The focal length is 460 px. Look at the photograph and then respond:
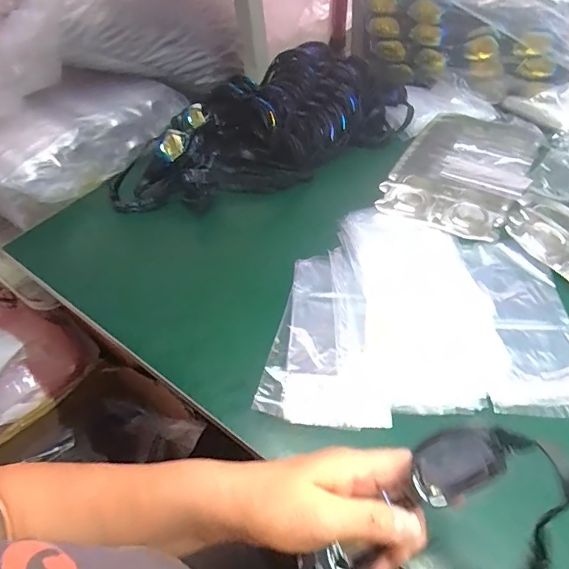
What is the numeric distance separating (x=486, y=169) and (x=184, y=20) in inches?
21.26

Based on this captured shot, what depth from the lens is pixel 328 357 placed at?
47.2 centimetres

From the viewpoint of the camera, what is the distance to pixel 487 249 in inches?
21.91

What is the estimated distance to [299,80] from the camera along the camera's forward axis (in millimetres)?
717

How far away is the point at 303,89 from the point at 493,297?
425 millimetres

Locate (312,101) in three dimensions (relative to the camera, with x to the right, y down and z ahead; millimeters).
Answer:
(43, -285, 706)

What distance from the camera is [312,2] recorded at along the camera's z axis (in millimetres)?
912

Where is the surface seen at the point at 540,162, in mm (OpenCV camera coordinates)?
(356, -169, 626)

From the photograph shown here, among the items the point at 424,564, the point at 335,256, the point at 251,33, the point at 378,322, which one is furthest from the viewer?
the point at 251,33

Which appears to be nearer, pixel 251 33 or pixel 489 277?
pixel 489 277

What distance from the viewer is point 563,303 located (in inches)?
19.59

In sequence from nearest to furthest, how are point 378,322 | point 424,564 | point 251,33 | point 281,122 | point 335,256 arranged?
1. point 424,564
2. point 378,322
3. point 335,256
4. point 281,122
5. point 251,33

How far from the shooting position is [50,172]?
2.053 ft

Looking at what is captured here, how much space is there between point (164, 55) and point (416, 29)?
1.460 feet

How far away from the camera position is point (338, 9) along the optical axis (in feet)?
3.167

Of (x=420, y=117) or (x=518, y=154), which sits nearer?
(x=518, y=154)

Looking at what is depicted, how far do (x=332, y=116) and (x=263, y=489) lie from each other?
0.579 meters

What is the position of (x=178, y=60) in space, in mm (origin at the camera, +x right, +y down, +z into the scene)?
(-177, -375, 759)

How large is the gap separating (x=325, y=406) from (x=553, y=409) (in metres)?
0.205

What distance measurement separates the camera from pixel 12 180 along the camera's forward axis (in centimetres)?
60.5

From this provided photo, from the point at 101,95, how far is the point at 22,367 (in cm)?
51.2

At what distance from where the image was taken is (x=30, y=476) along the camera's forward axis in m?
0.373
